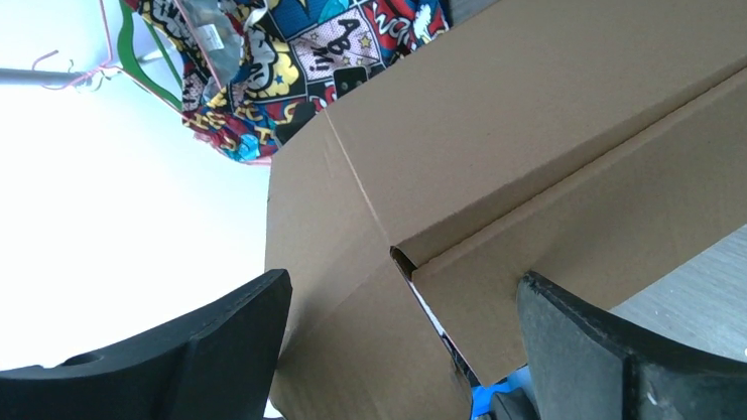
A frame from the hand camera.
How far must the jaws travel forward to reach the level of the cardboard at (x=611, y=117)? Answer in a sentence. The cardboard lies ahead of the gripper tips, along the gripper axis, by 1.3 in.
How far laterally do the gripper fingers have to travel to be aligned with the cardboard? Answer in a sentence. Compared with the fingertips, the cardboard sits off to the side by 2.7 in to the right.
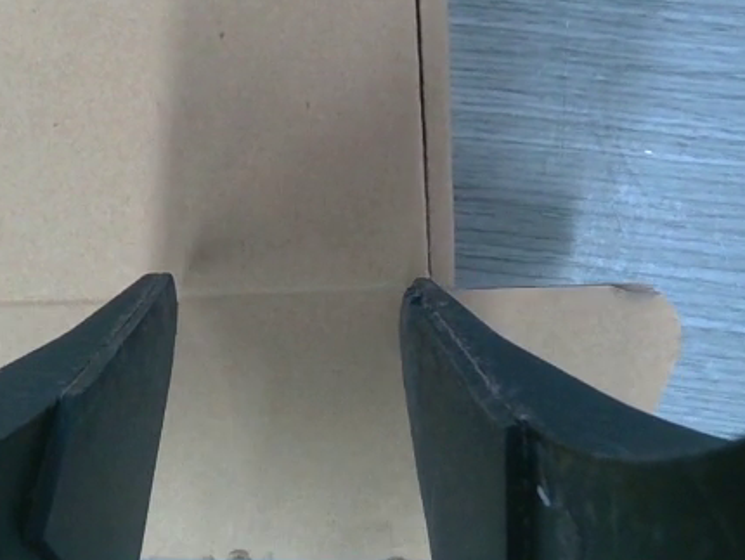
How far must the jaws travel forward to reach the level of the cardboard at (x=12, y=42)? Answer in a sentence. The cardboard lies ahead of the gripper tips, along the gripper axis, by 1.7 in.
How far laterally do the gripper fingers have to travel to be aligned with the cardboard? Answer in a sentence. Compared with the fingertips, the cardboard sits off to the side by 2.2 in to the left.
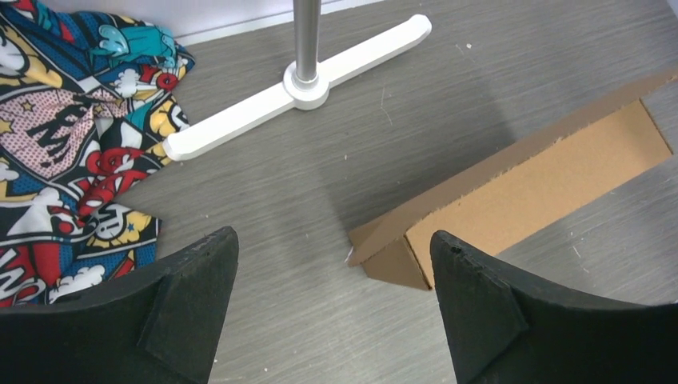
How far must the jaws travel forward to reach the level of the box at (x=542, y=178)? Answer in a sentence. The box lies ahead of the gripper tips, along the gripper axis, by 4.1 in.
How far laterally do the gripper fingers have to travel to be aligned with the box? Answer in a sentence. Compared with the fingertips, the box sits off to the side by 6.5 in to the right.
